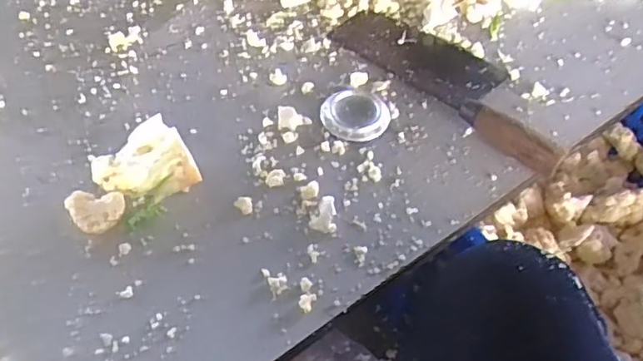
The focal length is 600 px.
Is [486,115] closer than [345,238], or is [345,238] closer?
[345,238]

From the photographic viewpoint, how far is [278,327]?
43.2 cm

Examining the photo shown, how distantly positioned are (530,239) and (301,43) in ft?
0.991

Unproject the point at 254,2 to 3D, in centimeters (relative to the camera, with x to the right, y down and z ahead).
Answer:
(-7.2, -19.1, 64.7)

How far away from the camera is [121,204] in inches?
18.51

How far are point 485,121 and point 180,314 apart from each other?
30.6 centimetres

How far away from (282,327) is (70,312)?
0.151 metres

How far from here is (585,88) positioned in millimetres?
592

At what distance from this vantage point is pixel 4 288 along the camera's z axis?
1.426 ft

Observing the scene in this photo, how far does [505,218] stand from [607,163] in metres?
0.205

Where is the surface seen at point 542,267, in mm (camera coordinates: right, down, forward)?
(133, 52, 362)

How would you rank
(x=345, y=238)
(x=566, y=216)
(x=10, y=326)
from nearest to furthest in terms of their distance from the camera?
(x=10, y=326) < (x=345, y=238) < (x=566, y=216)

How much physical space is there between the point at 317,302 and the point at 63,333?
178 millimetres

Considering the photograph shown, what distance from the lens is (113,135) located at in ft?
1.733

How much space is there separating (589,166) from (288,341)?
18.38 inches

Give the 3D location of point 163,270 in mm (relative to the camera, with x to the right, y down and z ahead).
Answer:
(-119, 68, 452)

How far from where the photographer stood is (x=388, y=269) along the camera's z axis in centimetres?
46.4

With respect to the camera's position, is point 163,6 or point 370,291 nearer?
point 370,291

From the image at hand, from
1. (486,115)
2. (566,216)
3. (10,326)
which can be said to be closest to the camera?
(10,326)

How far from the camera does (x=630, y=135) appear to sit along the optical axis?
69.2 cm

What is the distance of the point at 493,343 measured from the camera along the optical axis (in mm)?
350

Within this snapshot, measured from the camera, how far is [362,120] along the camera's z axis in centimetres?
54.8

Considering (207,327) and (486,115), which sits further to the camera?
(486,115)
